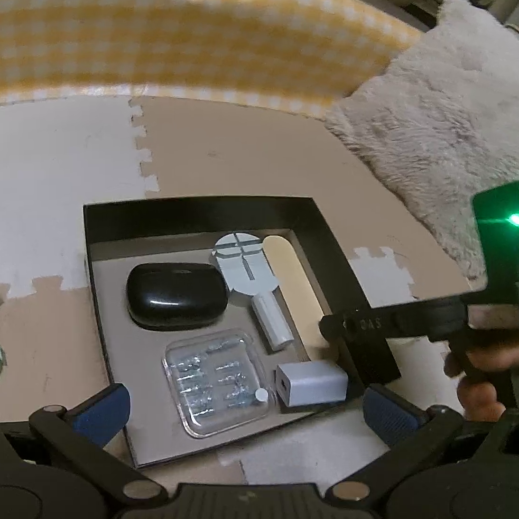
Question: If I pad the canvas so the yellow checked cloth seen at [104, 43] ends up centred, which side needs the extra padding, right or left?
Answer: left

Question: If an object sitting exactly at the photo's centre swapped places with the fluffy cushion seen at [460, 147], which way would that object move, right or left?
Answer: right

